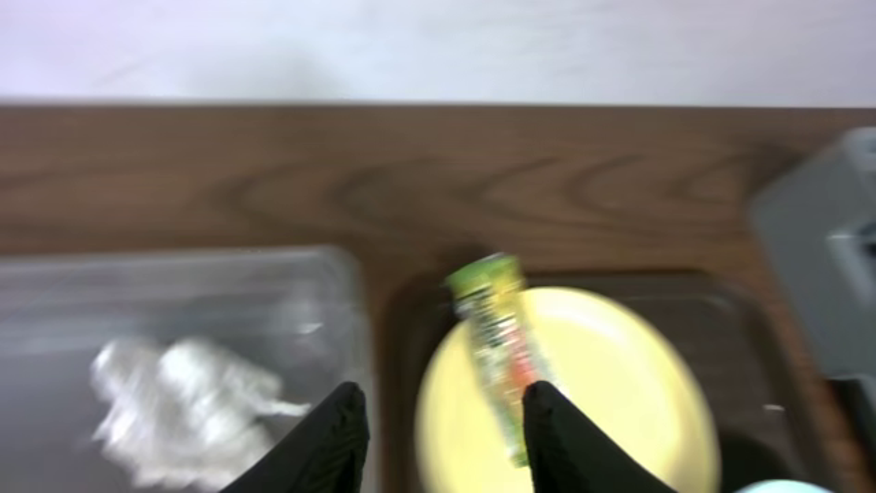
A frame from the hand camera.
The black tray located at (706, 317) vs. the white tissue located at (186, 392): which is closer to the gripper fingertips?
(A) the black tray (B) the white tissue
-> (B)
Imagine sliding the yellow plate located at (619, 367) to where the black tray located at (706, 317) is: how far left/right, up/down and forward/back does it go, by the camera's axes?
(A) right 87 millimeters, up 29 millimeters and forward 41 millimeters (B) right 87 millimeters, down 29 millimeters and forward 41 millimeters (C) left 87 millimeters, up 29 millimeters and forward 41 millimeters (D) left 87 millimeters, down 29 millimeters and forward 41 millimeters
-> (A)
